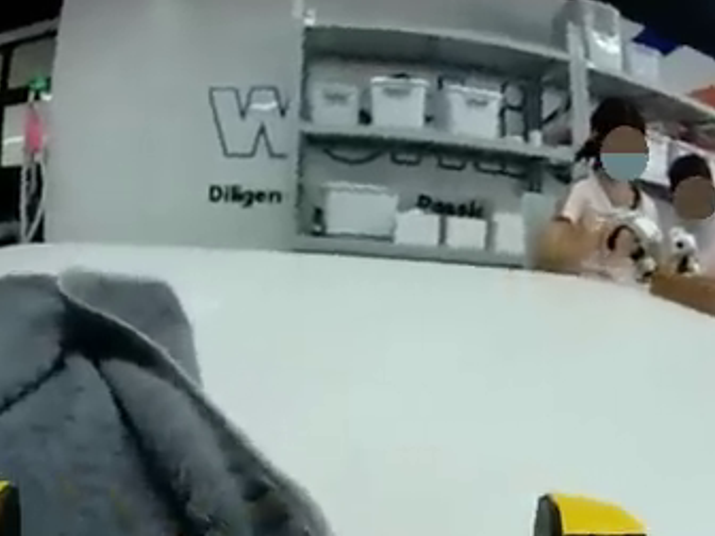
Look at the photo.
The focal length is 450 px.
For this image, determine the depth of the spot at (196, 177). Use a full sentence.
Relative to the camera, the spot at (196, 177) sits at a depth of 8.8 ft.
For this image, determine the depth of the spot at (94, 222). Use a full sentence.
Relative to the camera, the spot at (94, 222) sits at a depth of 8.4 ft.
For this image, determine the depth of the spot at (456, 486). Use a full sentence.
Relative to the camera, the spot at (456, 486) sits at a depth of 0.6 ft.
